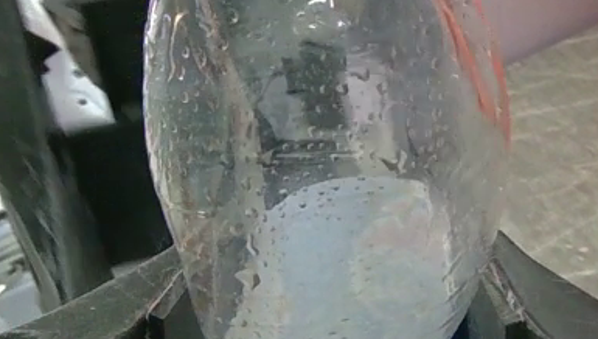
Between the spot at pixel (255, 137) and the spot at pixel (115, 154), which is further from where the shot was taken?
The spot at pixel (115, 154), it's more distant.
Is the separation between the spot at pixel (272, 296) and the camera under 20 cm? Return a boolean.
true
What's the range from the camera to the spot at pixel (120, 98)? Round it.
The camera is 20 cm from the spot at pixel (120, 98).
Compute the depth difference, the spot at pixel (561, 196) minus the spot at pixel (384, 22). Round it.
Just about 54 cm.
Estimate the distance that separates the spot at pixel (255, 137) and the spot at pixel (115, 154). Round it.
Around 13 cm, point to point.
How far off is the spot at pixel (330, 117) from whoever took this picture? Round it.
8 cm, roughly.
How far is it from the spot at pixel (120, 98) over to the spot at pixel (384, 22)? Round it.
It comes to 14 cm.
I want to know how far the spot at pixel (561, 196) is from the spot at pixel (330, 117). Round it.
I get 59 cm.
